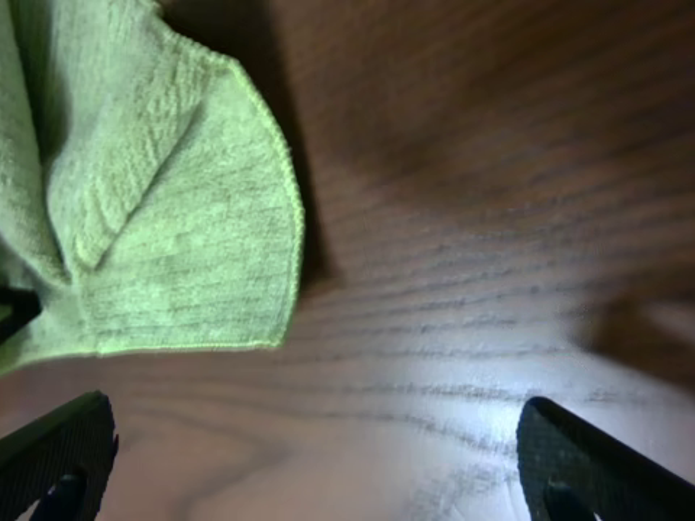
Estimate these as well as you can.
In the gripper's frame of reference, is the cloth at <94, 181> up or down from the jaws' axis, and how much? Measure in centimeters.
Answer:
up by 2.3 cm
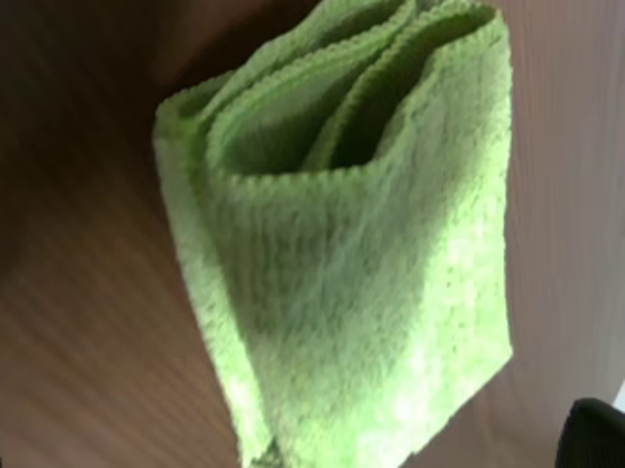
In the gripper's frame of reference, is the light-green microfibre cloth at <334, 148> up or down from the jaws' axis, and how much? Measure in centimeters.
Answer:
up by 2.9 cm
